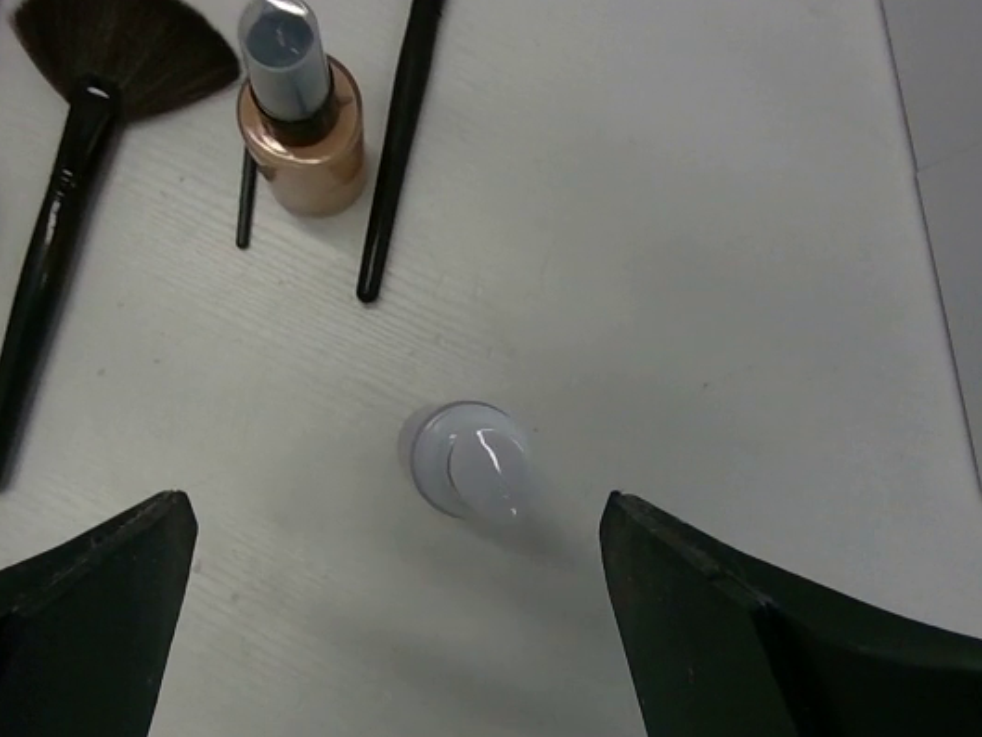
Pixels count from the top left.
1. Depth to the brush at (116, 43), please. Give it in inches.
9.8 inches
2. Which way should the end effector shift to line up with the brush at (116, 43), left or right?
Left
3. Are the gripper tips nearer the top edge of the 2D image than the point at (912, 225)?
No
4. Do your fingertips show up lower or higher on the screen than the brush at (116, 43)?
Lower
